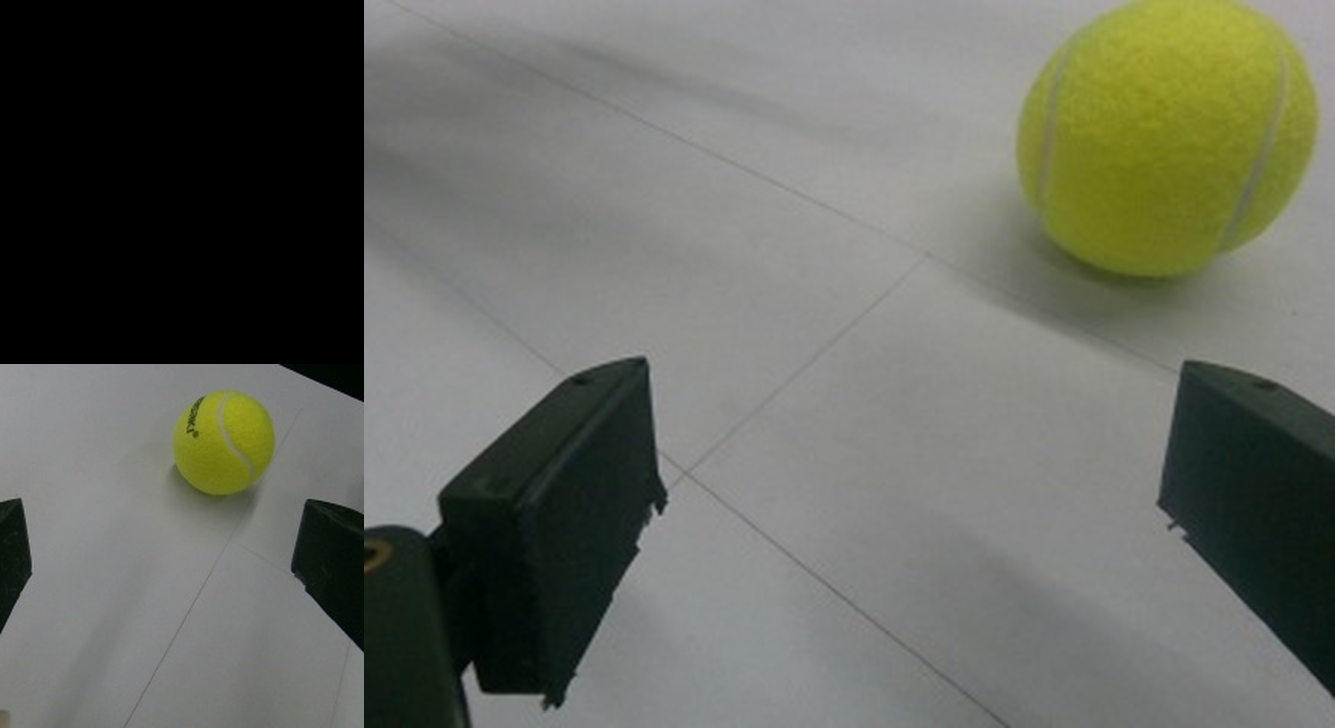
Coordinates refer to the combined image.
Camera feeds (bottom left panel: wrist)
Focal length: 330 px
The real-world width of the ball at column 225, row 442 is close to 2.4 in.
